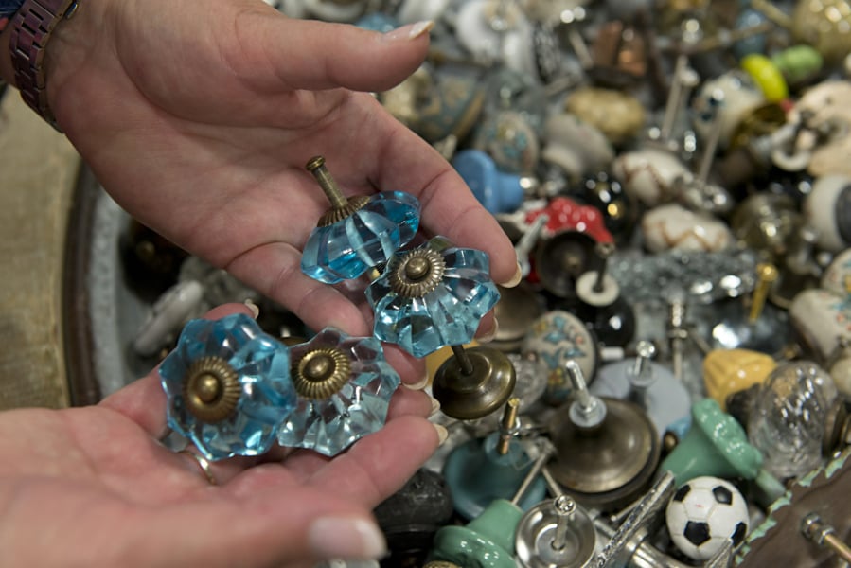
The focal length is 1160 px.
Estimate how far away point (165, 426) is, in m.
0.349
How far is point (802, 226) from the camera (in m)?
0.501
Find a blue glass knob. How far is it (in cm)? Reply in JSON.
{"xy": [227, 387], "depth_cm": 34.2}
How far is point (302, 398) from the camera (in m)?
0.355
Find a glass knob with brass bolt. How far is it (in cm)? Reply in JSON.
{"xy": [444, 318], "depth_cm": 36.7}
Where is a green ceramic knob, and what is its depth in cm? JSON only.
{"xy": [718, 451], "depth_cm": 39.4}
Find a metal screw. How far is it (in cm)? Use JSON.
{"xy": [535, 470], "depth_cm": 41.2}
